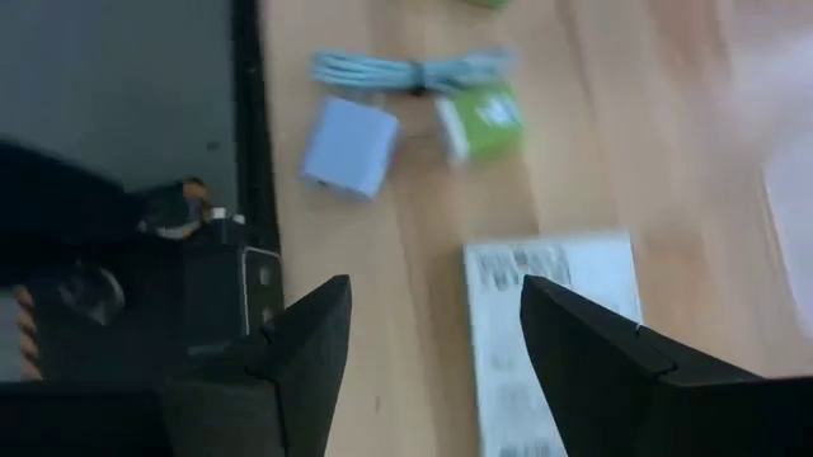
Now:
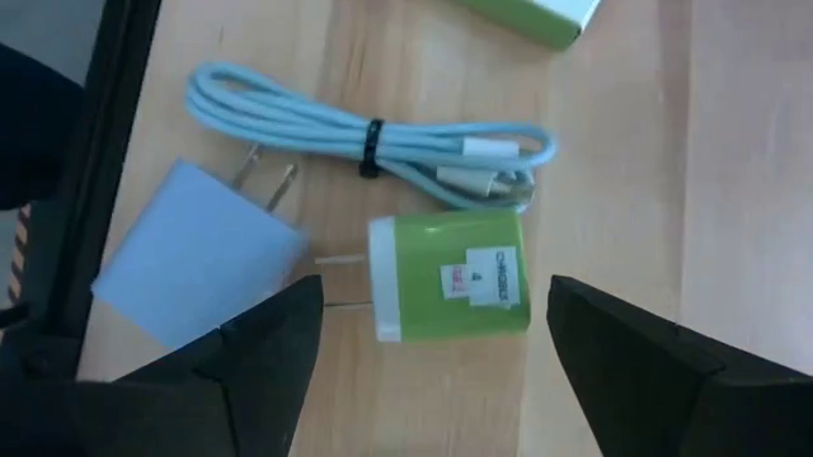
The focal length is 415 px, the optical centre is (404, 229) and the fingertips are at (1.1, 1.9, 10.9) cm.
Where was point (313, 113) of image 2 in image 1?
[384, 65]
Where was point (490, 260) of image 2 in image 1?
[501, 104]
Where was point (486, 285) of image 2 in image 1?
[503, 116]
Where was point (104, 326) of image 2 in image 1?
[287, 210]
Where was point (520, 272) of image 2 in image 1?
[516, 108]
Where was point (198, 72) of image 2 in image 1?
[318, 54]
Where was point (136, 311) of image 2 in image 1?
[329, 172]
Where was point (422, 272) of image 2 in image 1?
[472, 113]
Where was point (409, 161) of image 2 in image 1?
[442, 80]
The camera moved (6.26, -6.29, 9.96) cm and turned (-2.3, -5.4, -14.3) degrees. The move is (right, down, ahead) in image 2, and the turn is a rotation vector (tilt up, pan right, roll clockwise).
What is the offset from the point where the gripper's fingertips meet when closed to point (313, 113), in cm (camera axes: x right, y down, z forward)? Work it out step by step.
In image 1: (384, 65)
Lens distortion: small
Corrected for the turn = (384, 65) rotated by (2.3, 5.4, 14.3) degrees = (467, 50)
Parallax in x = 467 - 313 = 154 px
Pixels from centre = 467 - 404 = 63 px
Depth = (focal length × move right - pixels from centre × move ahead) / parallax = (415 × 6.26 - 63 × 9.96) / 154 = (2597.9 - 627.48) / 154 = 1970.42 / 154 = 12.8 cm
Right of the camera = (x - centre x) × depth / focal length = (313 - 404) × 12.8 / 415 = -2.8 cm
Down from the camera = (y - centre y) × depth / focal length = (113 - 229) × 12.8 / 415 = -3.6 cm
From the fingertips = (right, down, depth) - fingertips = (-2.8, -3.6, 12.8) - (1.1, 1.9, 10.9) = (-3.9, -5.5, 1.9) cm
If I closed now, would that point be between the fingertips? no
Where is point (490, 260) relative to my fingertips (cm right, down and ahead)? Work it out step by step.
In image 1: (501, 104)
Lens distortion: small
Corrected for the turn = (501, 104) rotated by (2.3, 5.4, 14.3) degrees = (576, 116)
Parallax in y = 116 - 260 = -144 px
Pixels from centre = 116 - 229 = -113 px
Depth = (focal length × move down - pixels from centre × move ahead) / parallax = (415 × (-6.29) - (-113) × 9.96) / (-144) = (-2610.35 - (-1125.48)) / (-144) = -1484.87 / (-144) = 10.3 cm
Right of the camera = (x - centre x) × depth / focal length = (490 - 404) × 10.3 / 415 = 2.1 cm
Down from the camera = (y - centre y) × depth / focal length = (260 - 229) × 10.3 / 415 = 0.8 cm
From the fingertips = (right, down, depth) - fingertips = (2.1, 0.8, 10.3) - (1.1, 1.9, 10.9) = (1.0, -1.1, -0.6) cm
If I closed now, would that point be between the fingertips? maybe
